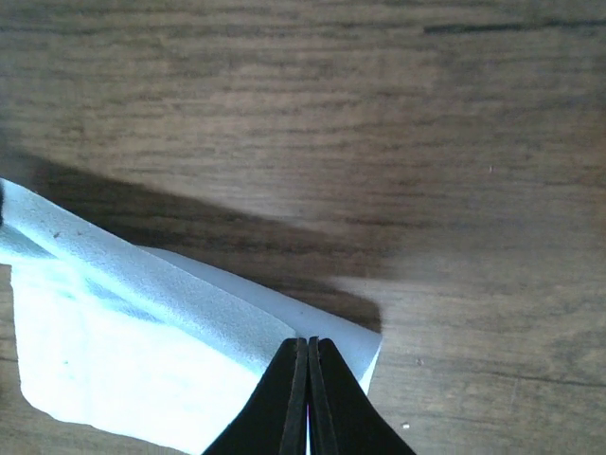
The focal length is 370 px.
Tell me the distance from the viewpoint to pixel (x=25, y=152). Tell me briefly.

In camera coordinates, pixel (x=25, y=152) has a depth of 12.5 centimetres.

How much further away from here is pixel (x=44, y=115) than pixel (x=429, y=82)? Tell me briefly.

Subtracting the depth of pixel (x=429, y=82) from that of pixel (x=44, y=115) gives 2.1 centimetres.

Is pixel (x=220, y=312) out past 5 centimetres from the camera? (Y/N)

Y

Tell me the distance between pixel (x=40, y=89) and pixel (x=332, y=149). Tell me briefly.

Pixel (x=332, y=149) lies at a distance from pixel (x=40, y=89) of about 9.6 centimetres.

What's the distance to pixel (x=291, y=284) from the camera position? Tell me briefly.

The distance between the lens and pixel (x=291, y=284) is 12.4 centimetres.

Is pixel (x=332, y=149) less than 30 centimetres away from where the picture was taken? (Y/N)

Y

Please compute the straight-line distance between pixel (x=291, y=284) and pixel (x=44, y=115). Tell me briefly.

As the crow flies, pixel (x=291, y=284) to pixel (x=44, y=115) is 9.9 centimetres.

How far does pixel (x=40, y=89) lie from the point of view of this shot? Tell me briefly.

Along the camera's viewing axis, pixel (x=40, y=89) is 11.8 centimetres out.

